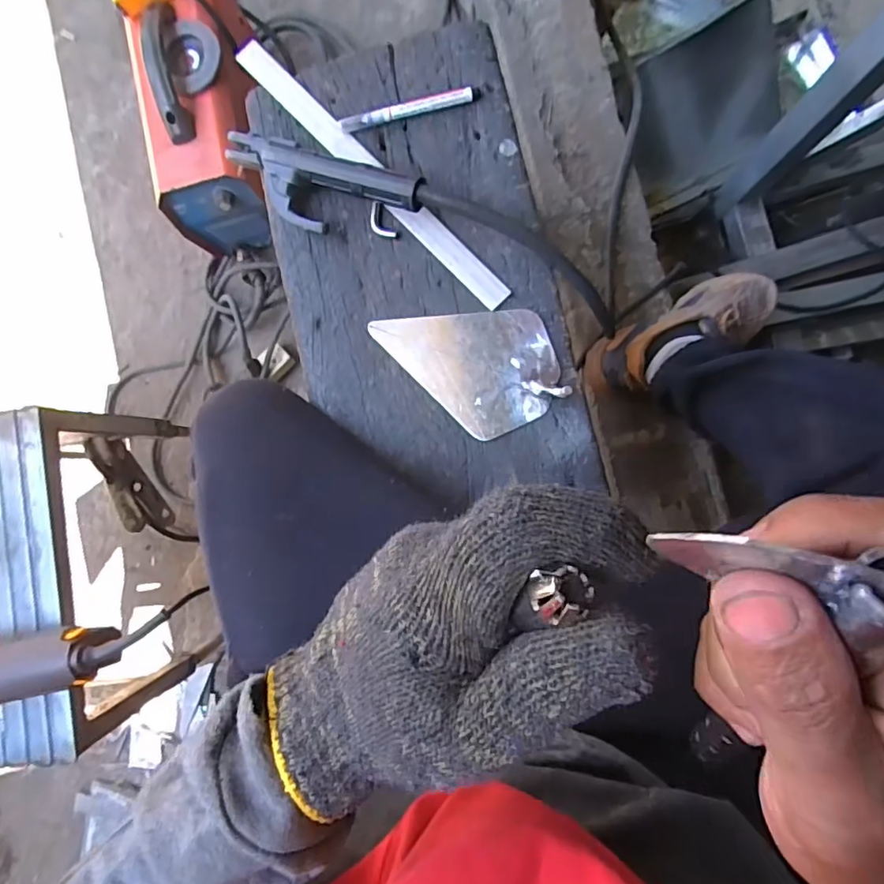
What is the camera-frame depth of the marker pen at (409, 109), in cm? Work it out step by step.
Edges: (341, 127), (479, 92)
Actual size across the line of sight ≈ 13.4 cm
Size in pixels = √((479 - 341)² + (127 - 92)²) = 142 px
Focal length ≈ 550 px
Depth = focal length · actual size / size in pixels = 550 · 13.4 / 142 = 51.9 cm
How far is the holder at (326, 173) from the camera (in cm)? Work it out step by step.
Edges: (229, 148), (420, 206)
Actual size across the line of sight ≈ 18.5 cm
Size in pixels = √((420 - 229)² + (206 - 148)²) = 200 px
Depth = focal length · actual size / size in pixels = 550 · 18.5 / 200 = 50.9 cm
